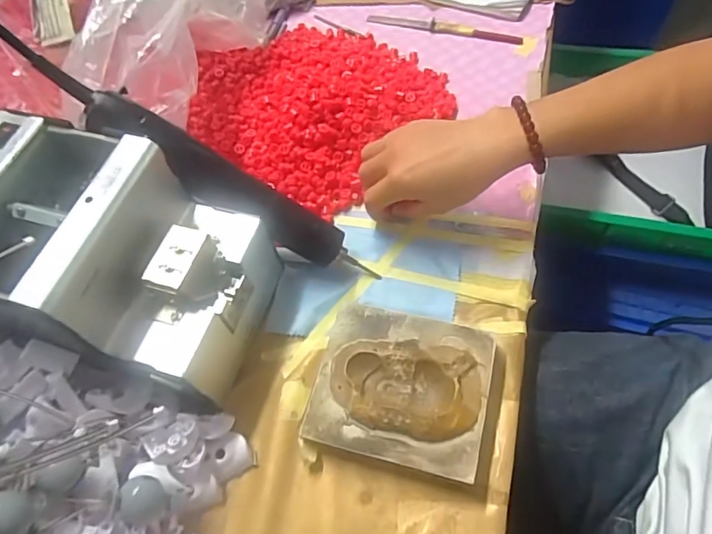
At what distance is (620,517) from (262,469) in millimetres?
279

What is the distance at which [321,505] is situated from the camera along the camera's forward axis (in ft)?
1.10

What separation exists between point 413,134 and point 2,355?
12.70 inches

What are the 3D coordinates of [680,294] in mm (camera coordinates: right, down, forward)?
(502, 43, 785)

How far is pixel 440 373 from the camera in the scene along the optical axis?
0.35 meters

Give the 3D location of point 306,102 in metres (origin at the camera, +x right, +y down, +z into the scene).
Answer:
(-0.045, -0.152, 0.472)

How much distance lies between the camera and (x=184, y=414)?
1.111 feet

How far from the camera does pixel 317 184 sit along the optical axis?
454 millimetres

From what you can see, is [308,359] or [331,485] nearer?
[331,485]

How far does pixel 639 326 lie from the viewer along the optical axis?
2.548ft

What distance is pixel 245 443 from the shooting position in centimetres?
35.0

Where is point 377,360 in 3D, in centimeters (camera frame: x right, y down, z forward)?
(1.5, 6.5, 35.3)

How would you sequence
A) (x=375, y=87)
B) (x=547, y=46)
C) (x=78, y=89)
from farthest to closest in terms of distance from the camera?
(x=547, y=46) > (x=375, y=87) > (x=78, y=89)

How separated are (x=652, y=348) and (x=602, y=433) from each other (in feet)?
0.29

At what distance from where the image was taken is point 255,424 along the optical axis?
0.37m

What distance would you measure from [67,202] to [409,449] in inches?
11.64

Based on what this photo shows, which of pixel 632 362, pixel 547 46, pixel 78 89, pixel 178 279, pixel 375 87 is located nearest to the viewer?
pixel 178 279

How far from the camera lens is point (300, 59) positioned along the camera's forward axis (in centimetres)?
52.7

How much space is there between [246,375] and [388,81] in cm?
31.1

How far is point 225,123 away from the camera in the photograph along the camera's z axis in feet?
1.64

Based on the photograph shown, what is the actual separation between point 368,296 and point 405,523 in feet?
0.54

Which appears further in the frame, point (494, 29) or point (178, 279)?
point (494, 29)
